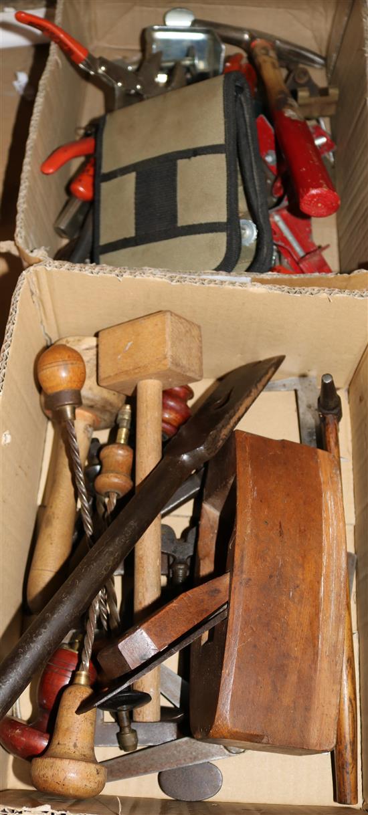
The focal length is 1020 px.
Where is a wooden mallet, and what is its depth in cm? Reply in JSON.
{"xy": [150, 373], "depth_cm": 80.5}
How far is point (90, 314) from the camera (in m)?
0.852
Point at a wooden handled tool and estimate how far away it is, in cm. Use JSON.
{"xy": [348, 663], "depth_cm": 78.0}
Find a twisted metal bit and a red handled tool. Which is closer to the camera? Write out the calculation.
Twisted metal bit: at (89, 533), depth ≈ 77.3 cm
Red handled tool: at (294, 137), depth ≈ 93.0 cm
Comparison: 77.3 < 93.0
Closer: twisted metal bit
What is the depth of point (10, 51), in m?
1.106
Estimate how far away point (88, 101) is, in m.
1.074
